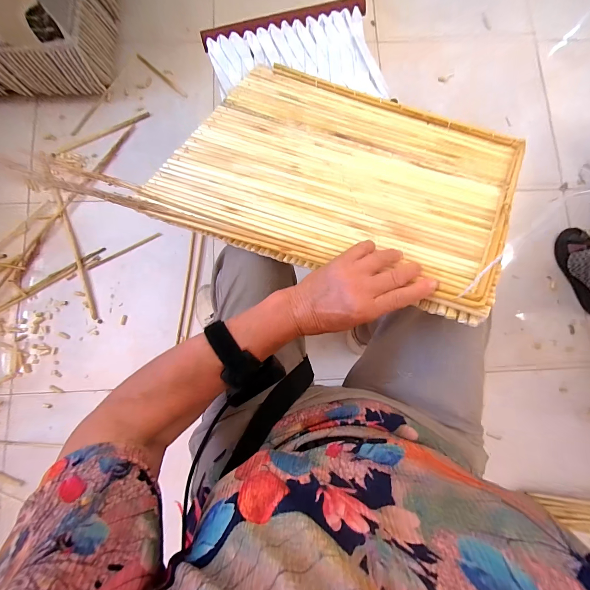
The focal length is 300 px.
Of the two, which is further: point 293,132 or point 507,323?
point 507,323

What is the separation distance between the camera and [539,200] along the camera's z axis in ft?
2.684

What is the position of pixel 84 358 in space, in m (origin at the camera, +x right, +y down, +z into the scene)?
(-0.534, 0.161, 0.757)

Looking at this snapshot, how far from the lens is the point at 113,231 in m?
0.868

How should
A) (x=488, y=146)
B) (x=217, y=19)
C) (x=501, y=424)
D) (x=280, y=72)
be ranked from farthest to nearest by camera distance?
(x=217, y=19)
(x=501, y=424)
(x=280, y=72)
(x=488, y=146)

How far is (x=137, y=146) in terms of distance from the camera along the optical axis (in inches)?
31.35

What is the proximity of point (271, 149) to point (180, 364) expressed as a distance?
33.6cm

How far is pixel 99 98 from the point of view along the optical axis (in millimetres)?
756

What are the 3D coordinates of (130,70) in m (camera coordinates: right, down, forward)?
(-0.432, -0.588, 0.784)

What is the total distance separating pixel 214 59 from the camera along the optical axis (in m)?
0.521

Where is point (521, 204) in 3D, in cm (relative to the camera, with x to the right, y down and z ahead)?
(62.1, -24.7, 82.1)

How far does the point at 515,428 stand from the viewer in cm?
74.4

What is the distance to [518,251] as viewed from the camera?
798 mm

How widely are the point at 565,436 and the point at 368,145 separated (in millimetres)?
840

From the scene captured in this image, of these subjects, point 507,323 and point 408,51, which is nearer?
point 507,323

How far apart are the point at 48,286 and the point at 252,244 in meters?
0.682

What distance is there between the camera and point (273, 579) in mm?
141

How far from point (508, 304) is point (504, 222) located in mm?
570

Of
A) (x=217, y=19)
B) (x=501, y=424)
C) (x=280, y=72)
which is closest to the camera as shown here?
(x=280, y=72)

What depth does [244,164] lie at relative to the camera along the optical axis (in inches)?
17.06

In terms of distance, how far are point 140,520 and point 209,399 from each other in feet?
0.373

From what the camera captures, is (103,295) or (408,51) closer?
(103,295)

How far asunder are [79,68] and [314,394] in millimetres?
883
